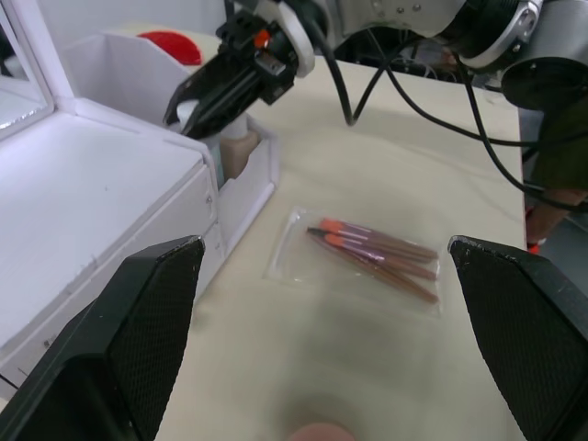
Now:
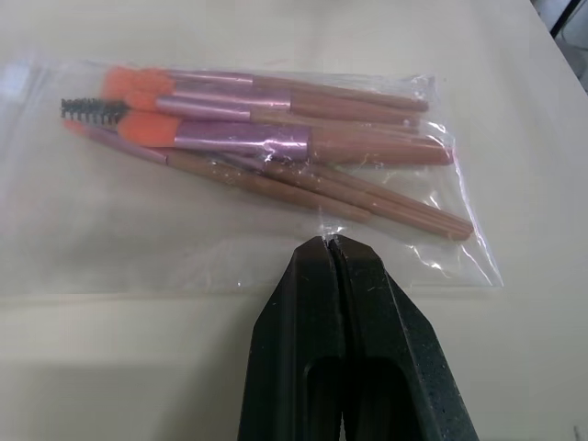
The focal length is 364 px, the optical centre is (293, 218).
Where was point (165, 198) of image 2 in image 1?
[333, 272]
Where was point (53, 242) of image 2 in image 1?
[298, 277]
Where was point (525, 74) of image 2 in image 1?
hidden
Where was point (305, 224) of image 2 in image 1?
[376, 291]
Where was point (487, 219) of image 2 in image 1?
[444, 305]
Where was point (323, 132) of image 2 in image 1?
[390, 261]
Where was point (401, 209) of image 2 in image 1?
[411, 294]
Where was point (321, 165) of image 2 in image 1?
[386, 273]
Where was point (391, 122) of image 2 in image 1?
[418, 262]
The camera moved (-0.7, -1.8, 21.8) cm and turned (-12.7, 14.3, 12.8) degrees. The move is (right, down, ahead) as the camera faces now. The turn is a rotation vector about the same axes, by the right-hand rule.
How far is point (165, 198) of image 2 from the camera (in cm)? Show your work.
Match in image 1: (333, 272)
Lens distortion: small
Corrected for the turn = (333, 272) rotated by (12.7, -14.3, -12.8) degrees = (244, 191)
Shift in x = 244 − 165 = 79 px
Pixels from centre = 244 − 293 = -49 px
Depth = (focal length × move right − pixels from centre × move ahead) ÷ shift = (364 × (-0.7) − (-49) × 21.8) ÷ 79 = (-254.8 − (-1068.2)) ÷ 79 = 813.4 ÷ 79 = 10.3 cm
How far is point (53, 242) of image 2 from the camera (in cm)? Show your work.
Match in image 1: (298, 277)
Lens distortion: small
Corrected for the turn = (298, 277) rotated by (12.7, -14.3, -12.8) degrees = (211, 204)
Shift in x = 211 − 53 = 158 px
Pixels from centre = 211 − 293 = -82 px
Depth = (focal length × move right − pixels from centre × move ahead) ÷ shift = (364 × (-0.7) − (-82) × 21.8) ÷ 158 = (-254.8 − (-1787.6)) ÷ 158 = 1532.8 ÷ 158 = 9.7 cm
